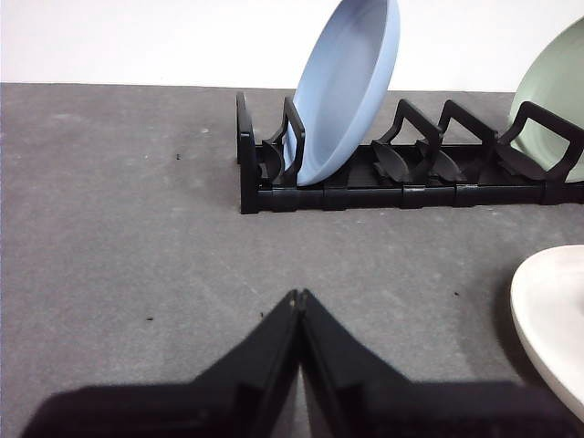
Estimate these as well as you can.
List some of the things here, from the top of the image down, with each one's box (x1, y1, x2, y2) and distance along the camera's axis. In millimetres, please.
white plate: [285, 0, 400, 185]; 417 mm
white plate: [510, 18, 584, 182]; 500 mm
black dish rack: [236, 92, 584, 214]; 475 mm
white plate: [511, 245, 584, 421]; 306 mm

